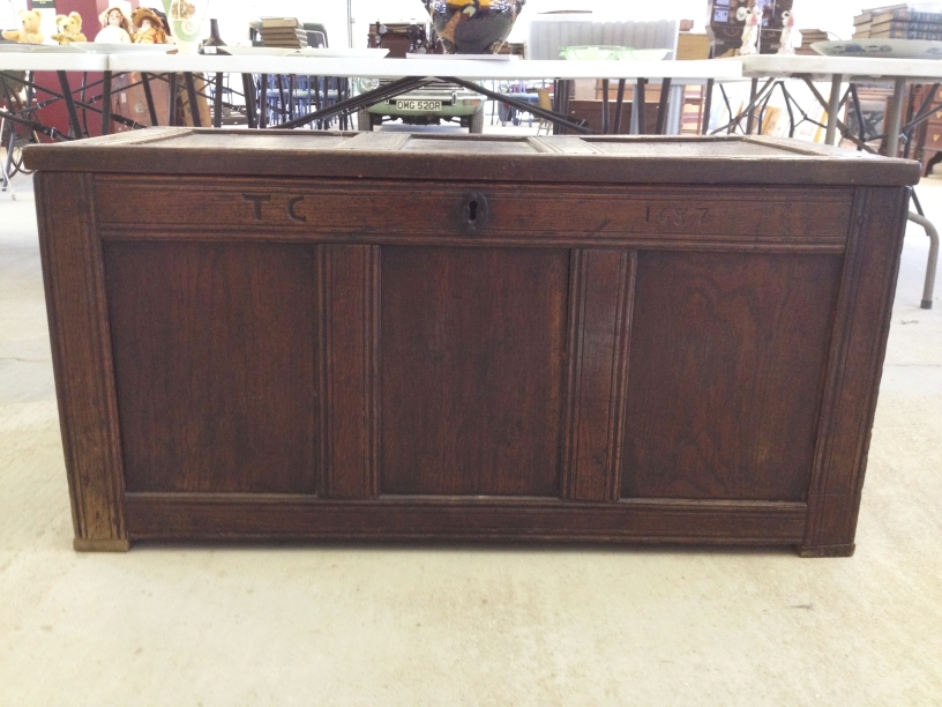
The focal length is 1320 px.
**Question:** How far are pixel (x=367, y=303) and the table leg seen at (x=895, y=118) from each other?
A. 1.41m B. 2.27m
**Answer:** B. 2.27m

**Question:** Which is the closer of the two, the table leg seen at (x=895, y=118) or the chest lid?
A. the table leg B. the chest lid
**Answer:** B. the chest lid

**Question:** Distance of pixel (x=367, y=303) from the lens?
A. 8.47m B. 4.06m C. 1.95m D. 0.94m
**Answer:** C. 1.95m

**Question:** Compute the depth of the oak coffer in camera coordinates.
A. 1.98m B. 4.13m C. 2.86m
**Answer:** A. 1.98m

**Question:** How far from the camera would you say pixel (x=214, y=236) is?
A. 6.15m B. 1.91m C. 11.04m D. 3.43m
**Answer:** B. 1.91m

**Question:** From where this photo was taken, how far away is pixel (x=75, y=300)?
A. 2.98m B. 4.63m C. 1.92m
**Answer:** C. 1.92m

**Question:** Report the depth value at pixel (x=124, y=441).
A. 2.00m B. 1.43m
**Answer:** A. 2.00m

